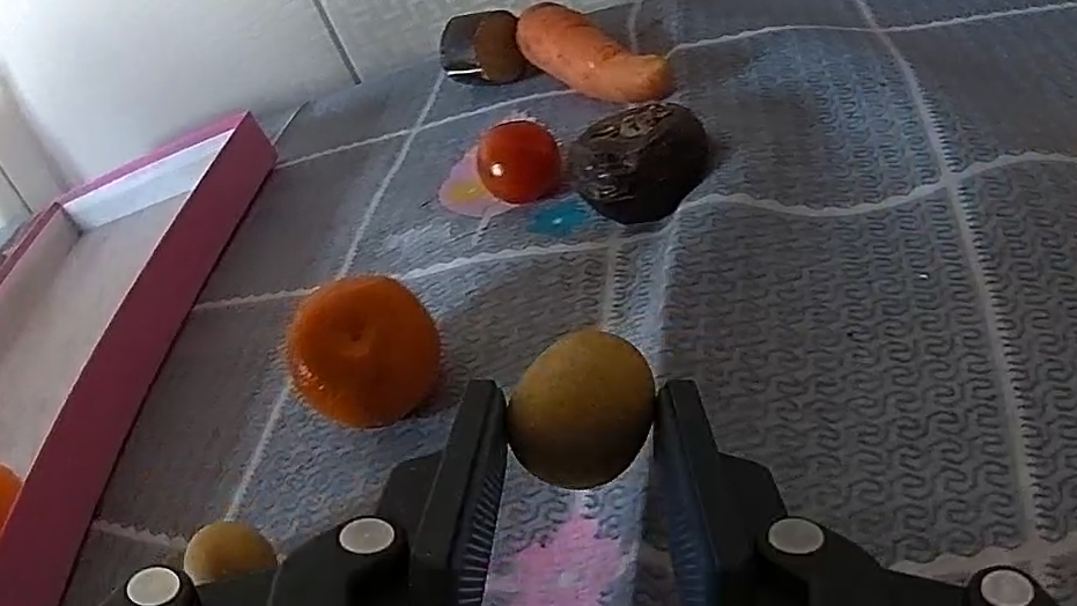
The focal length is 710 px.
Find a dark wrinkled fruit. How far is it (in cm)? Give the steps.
Position in the image: (635, 162)
Edge pixels: (578, 194), (704, 131)
Span in pixels = √((704 − 578)² + (194 − 131)²) = 141 px
Physical span ≈ 4.3 cm
Distance = focal length × physical span / span in pixels = 710 × 4.3 / 141 = 21.7 cm
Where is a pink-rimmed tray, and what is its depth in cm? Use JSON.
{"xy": [44, 371], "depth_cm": 26.5}
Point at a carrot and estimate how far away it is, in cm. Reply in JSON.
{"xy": [565, 42], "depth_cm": 28.5}
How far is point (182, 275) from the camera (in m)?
0.260
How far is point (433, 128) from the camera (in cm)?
31.6
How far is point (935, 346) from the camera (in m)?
0.145
